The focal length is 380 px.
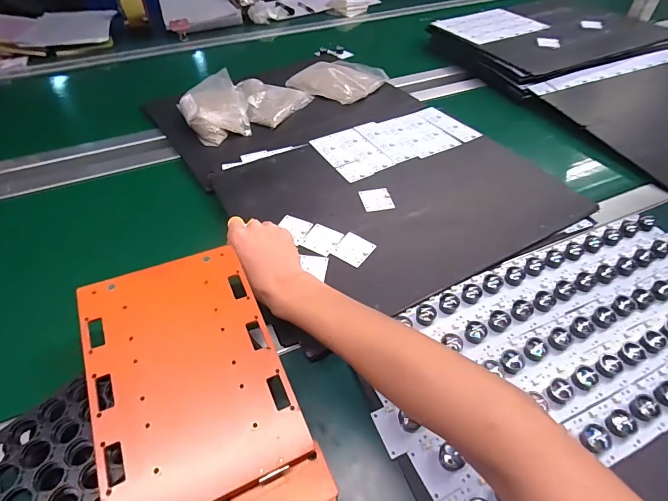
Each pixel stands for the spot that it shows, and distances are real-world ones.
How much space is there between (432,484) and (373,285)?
0.711ft

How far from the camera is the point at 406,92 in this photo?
858 mm

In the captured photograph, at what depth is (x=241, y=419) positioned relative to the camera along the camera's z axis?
327 millimetres

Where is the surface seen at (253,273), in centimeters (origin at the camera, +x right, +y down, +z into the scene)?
(-8.7, 2.4, 41.3)

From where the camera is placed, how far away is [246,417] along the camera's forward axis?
0.328 meters

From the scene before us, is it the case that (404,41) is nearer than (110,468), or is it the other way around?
(110,468)

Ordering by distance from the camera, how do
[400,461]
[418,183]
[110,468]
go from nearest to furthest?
1. [110,468]
2. [400,461]
3. [418,183]

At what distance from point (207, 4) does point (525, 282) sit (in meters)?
1.206

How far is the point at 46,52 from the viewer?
3.200 ft

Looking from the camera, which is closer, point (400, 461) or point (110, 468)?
point (110, 468)

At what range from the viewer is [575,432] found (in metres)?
0.364

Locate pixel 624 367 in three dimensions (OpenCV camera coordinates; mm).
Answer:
(301, 121, 401)

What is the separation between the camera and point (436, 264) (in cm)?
50.0

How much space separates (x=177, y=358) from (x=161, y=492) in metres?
0.106

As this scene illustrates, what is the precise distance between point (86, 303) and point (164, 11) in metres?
1.084

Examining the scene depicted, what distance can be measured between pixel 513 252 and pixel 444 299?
0.137 meters

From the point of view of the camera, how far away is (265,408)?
33.4cm

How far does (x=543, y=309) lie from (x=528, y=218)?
165 mm

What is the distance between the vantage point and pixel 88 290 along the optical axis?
38.0 centimetres

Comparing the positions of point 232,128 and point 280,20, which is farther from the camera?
point 280,20

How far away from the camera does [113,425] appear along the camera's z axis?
1.022 ft

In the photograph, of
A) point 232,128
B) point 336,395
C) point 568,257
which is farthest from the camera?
point 232,128

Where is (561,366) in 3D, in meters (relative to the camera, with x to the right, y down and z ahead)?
(0.241, 0.123, 0.409)
